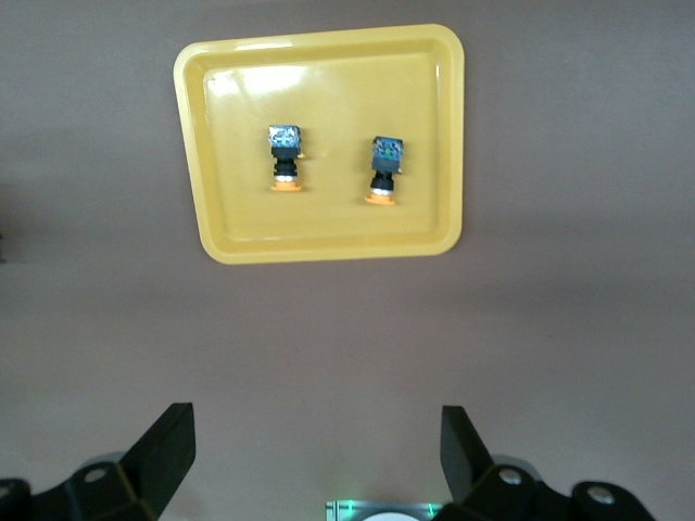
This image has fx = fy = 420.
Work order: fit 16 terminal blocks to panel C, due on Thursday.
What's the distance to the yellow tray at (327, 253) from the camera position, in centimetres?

~55.0 centimeters.

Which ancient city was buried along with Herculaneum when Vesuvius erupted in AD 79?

Pompeii was buried along with Herculaneum.

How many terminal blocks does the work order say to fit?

16 terminal blocks

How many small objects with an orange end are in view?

Two

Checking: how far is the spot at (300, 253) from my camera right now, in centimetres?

~55.3 centimeters.

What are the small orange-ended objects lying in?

A yellow tray

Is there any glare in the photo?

Yes, there is a bright reflection on the upper left part of the tray.

